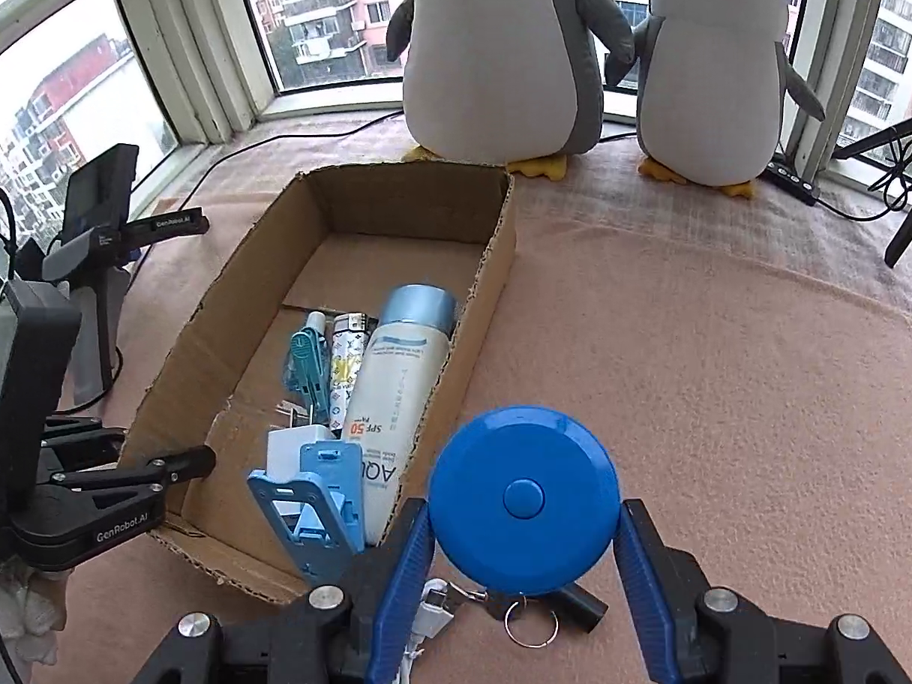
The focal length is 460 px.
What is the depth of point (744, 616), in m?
0.069
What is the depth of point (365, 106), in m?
0.461
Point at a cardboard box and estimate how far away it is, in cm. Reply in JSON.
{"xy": [346, 234], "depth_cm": 33.4}
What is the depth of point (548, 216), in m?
0.341
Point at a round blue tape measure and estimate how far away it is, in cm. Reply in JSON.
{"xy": [521, 491], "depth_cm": 11.4}
